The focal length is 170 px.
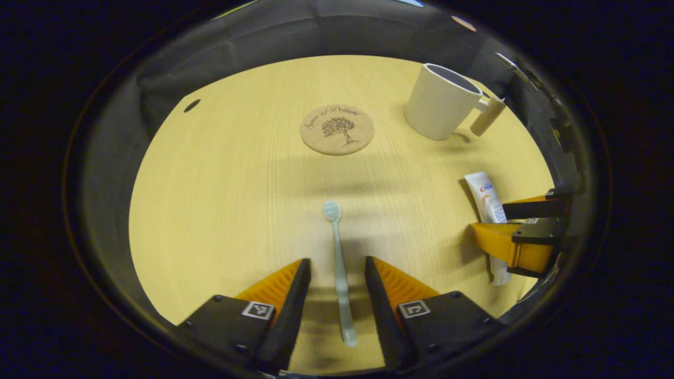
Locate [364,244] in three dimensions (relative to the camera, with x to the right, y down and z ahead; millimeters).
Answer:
(30, 66, 174)

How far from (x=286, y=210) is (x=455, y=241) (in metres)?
0.22

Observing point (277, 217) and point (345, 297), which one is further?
point (277, 217)

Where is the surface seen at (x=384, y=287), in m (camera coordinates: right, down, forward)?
(0.034, 0.077, 0.097)

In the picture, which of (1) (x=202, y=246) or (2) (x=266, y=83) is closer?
(1) (x=202, y=246)

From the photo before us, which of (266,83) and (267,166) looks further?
(266,83)

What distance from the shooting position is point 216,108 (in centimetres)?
27.9

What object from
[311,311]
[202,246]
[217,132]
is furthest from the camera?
[217,132]

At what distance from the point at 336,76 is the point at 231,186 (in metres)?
0.34

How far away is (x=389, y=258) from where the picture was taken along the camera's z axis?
167mm

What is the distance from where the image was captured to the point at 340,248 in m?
0.17

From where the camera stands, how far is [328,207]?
0.19 meters

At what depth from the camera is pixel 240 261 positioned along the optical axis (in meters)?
0.17

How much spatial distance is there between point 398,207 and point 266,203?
161mm

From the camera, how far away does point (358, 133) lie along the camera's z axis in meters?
0.23

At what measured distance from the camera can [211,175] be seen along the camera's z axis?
0.21 metres

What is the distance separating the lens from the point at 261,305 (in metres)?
0.07

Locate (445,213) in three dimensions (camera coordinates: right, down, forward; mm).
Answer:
(140, 33, 182)

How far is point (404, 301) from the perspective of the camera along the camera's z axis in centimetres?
7.5

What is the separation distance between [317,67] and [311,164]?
1.190 feet

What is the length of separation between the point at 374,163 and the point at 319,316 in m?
0.23

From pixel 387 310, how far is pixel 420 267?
11.7 cm

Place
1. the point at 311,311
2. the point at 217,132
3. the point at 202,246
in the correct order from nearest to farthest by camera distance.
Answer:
the point at 311,311, the point at 202,246, the point at 217,132
